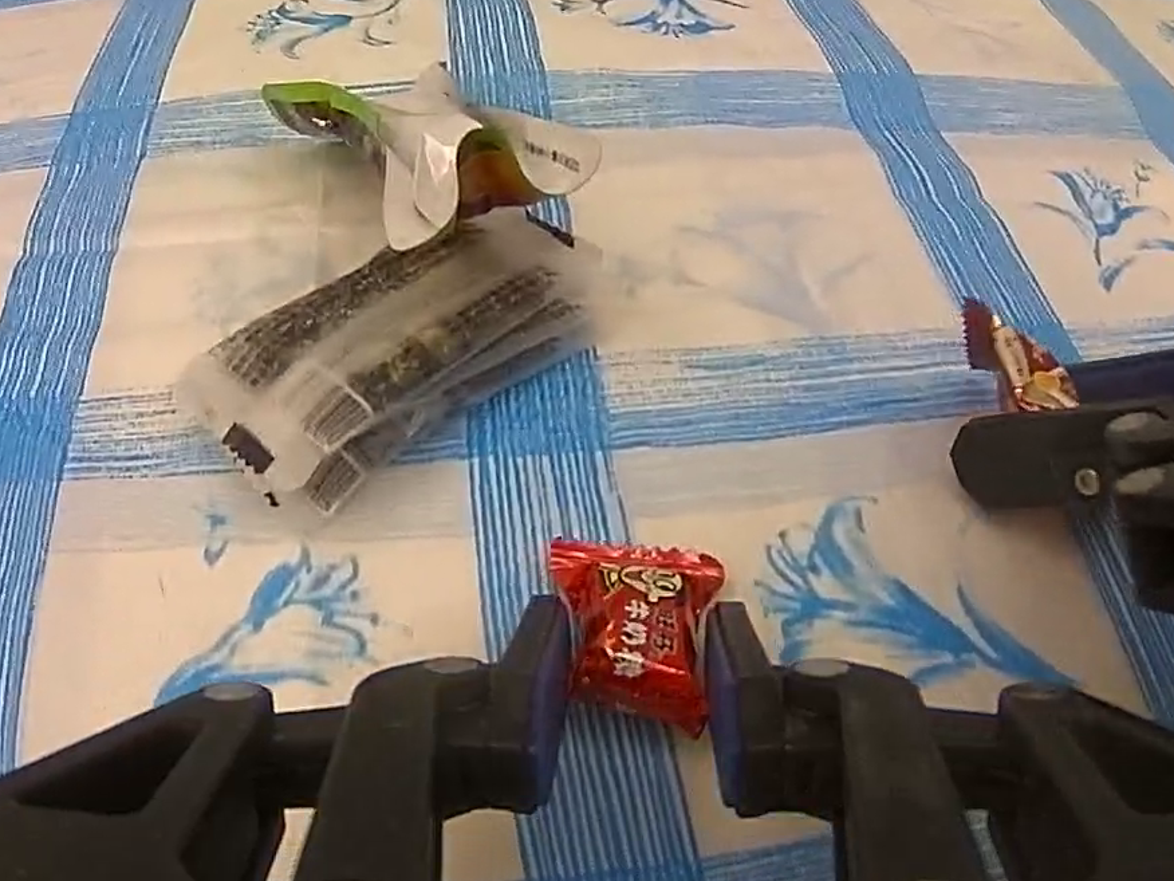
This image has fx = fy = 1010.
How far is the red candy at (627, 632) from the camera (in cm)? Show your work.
Actual size ≈ 2.7 cm
Opposite edges: (618, 710), (638, 546)
Size in pixels = √((638 - 618)² + (710 - 546)²) = 165 px
Distance = focal length · actual size / size in pixels = 1010 · 2.7 / 165 = 16.5 cm
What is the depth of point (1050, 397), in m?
0.18
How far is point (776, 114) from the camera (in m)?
0.29
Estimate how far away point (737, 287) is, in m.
0.24
